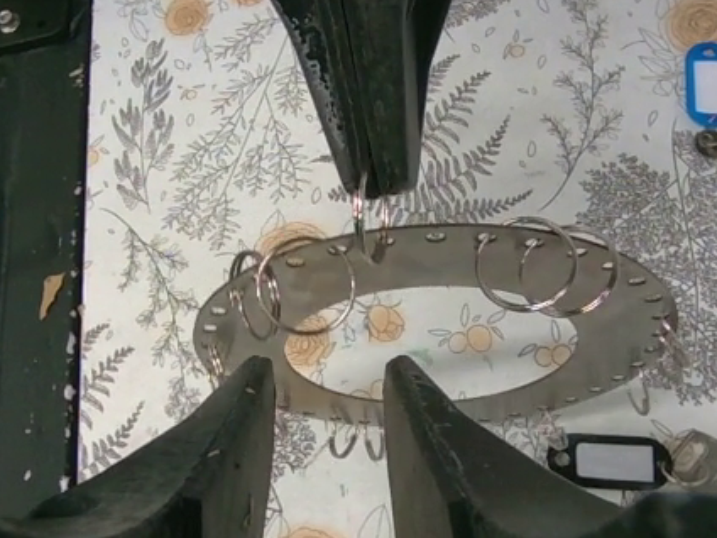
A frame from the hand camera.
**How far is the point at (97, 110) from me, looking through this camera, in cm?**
41.8 cm

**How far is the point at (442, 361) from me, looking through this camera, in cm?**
33.4 cm

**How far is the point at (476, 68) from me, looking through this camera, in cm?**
38.7 cm

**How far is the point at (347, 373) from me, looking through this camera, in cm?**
33.9 cm

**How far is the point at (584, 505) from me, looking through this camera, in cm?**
7.7 cm

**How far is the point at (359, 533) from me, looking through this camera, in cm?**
31.2 cm

